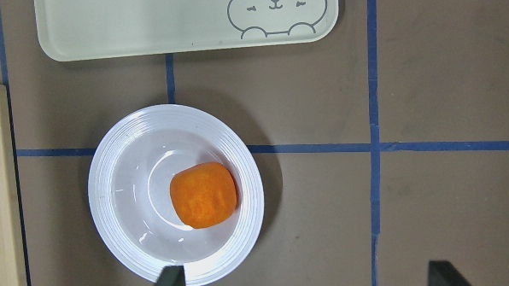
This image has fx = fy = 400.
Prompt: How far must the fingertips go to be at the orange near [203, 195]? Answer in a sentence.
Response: That's about 279 millimeters.

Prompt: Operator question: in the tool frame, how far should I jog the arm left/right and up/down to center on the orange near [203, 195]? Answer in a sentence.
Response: Move 89 millimeters left and 42 millimeters down.

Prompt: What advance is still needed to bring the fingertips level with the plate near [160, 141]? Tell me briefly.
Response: Around 324 millimeters to go.

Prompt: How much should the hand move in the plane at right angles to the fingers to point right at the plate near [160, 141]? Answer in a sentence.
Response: It needs 153 millimeters left and 7 millimeters up.

